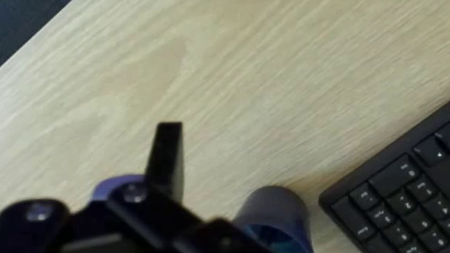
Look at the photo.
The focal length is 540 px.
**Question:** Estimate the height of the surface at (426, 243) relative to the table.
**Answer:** 0.7 inches

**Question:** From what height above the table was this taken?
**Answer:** 16.2 inches

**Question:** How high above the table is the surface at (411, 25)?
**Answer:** 0.0 inches

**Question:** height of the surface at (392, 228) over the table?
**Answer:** 0.7 inches

